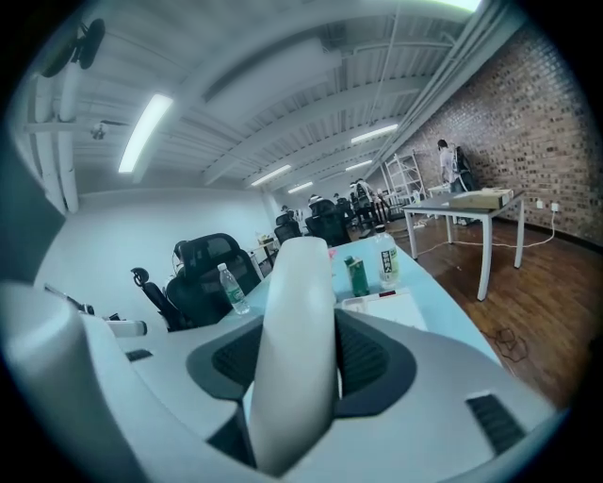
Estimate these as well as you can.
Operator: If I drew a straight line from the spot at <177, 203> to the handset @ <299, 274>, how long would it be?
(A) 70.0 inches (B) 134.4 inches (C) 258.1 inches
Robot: (B)
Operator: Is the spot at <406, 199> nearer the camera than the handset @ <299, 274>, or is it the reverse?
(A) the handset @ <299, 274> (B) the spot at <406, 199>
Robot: (A)
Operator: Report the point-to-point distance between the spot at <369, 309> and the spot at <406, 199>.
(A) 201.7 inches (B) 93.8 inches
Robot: (A)
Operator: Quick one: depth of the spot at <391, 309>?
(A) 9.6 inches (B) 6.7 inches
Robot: (A)
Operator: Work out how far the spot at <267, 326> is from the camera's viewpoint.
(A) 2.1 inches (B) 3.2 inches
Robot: (B)
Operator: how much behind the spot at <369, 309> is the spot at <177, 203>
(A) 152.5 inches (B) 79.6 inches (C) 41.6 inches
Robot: (B)
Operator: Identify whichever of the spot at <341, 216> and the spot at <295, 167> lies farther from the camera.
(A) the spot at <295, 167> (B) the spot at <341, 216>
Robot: (A)
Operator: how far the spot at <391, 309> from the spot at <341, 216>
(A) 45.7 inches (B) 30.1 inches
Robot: (A)
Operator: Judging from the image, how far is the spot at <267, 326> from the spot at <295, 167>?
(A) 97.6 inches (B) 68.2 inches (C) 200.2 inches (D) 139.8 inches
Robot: (C)
